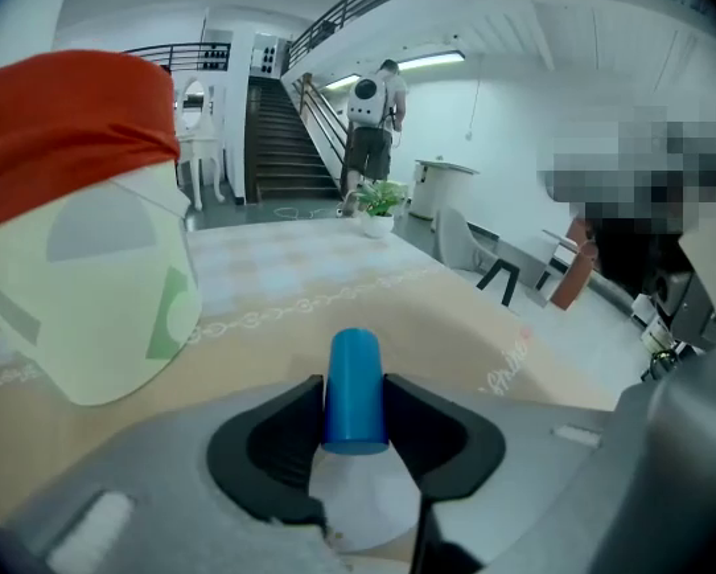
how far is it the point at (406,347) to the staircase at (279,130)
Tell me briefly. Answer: Looks like 4.12 metres.
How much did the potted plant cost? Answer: I can't tell what the plant cost just from looking at it.
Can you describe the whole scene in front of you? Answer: My gripper is holding a blue cylinder over a table with a patterned cloth, with a pale green and red item on the left and a small potted plant at the far end. Beyond the table is a bright white room where a person wearing a white backpack stands near a dark staircase. A grey chair and some other furniture are on the right.
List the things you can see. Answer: I can see a blue cylinder, a patterned tablecloth, a pale green and red item, a potted plant, a person with a backpack, a staircase, a mirror, a white vanity table and a grey chair.
